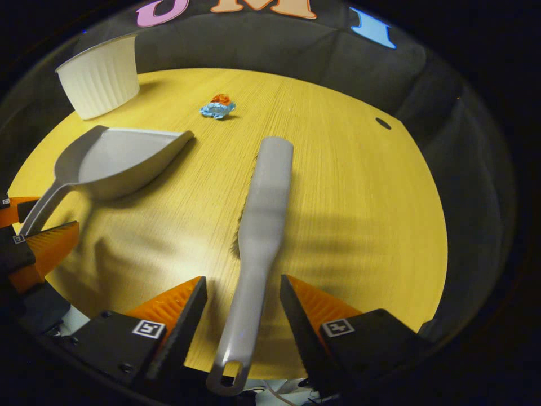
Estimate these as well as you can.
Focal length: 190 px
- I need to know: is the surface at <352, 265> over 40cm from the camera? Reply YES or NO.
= NO.
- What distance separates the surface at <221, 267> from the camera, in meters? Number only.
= 0.161
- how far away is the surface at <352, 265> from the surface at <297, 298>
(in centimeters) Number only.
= 11.7
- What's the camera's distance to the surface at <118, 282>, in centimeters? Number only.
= 12.6
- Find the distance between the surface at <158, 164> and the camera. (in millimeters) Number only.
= 183
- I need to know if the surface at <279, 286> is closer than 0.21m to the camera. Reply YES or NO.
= YES.
